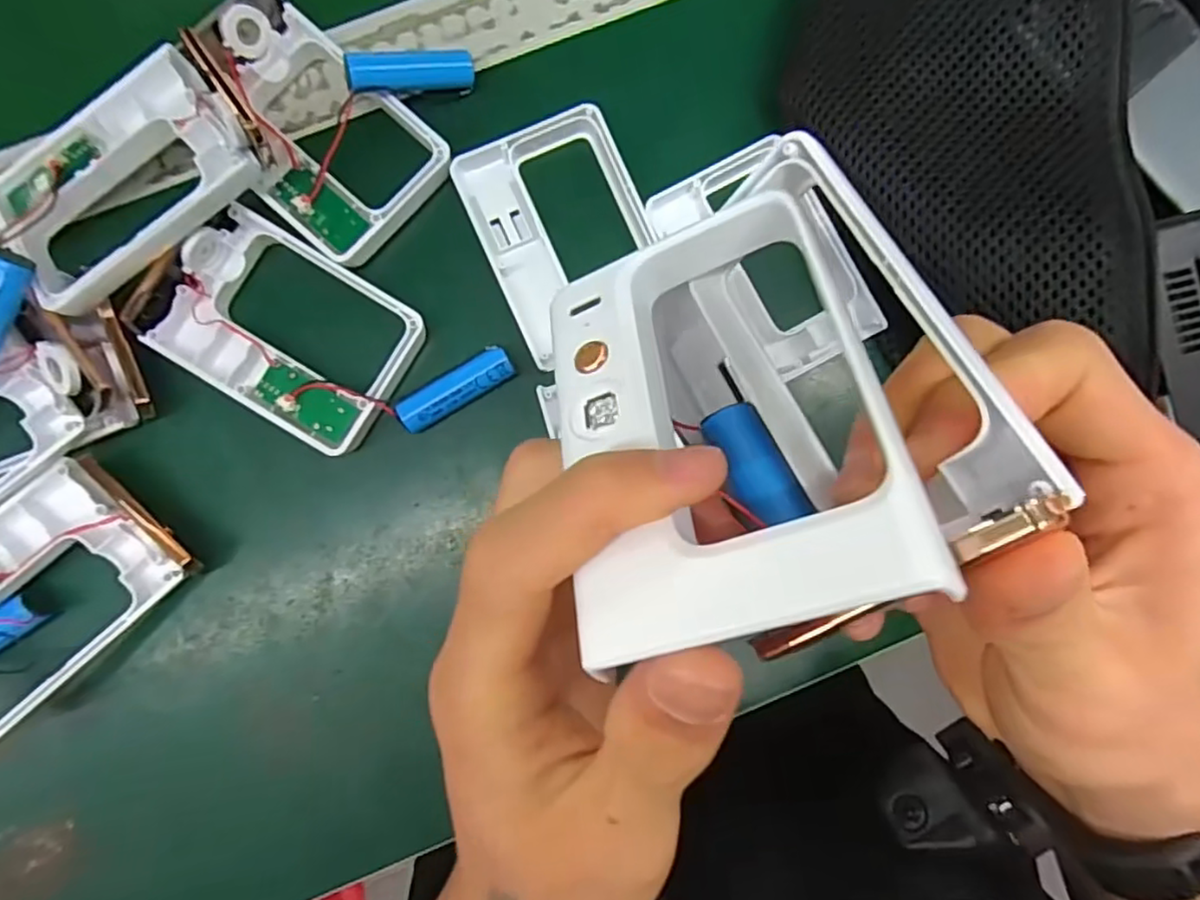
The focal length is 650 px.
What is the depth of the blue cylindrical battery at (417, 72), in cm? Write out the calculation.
Edge pixels: (345, 74), (474, 71)
True span ≈ 5.2 cm
Span in pixels = √((474 − 345)² + (74 − 71)²) = 129 px
Depth = focal length × true span ÷ span in pixels = 650 × 5.2 ÷ 129 = 26.2 cm
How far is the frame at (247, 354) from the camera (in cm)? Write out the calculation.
Edge pixels: (180, 251), (398, 384)
True span ≈ 10.4 cm
Span in pixels = √((398 − 180)² + (384 − 251)²) = 255 px
Depth = focal length × true span ÷ span in pixels = 650 × 10.4 ÷ 255 = 26.5 cm
